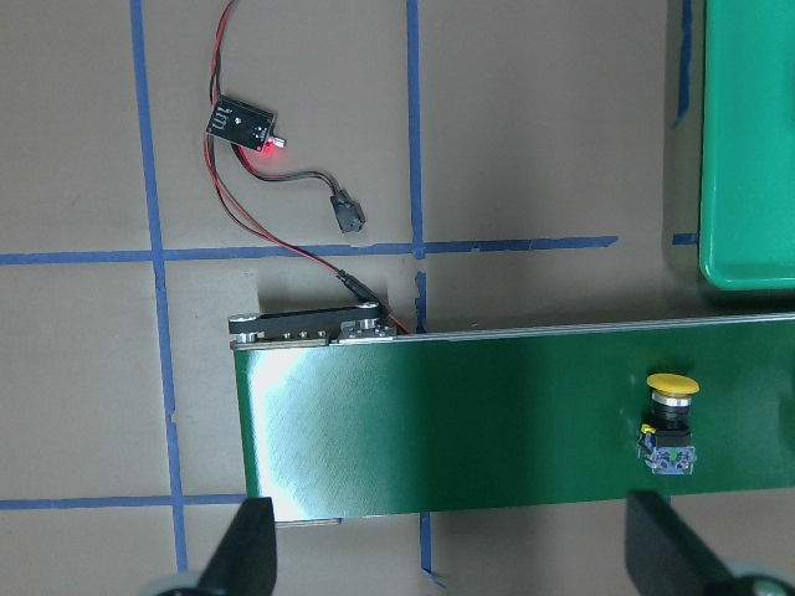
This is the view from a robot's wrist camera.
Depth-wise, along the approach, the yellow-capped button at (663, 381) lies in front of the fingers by 31.0 centimetres.
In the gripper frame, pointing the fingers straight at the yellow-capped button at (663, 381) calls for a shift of 20.0 centimetres right and 4.4 centimetres down.
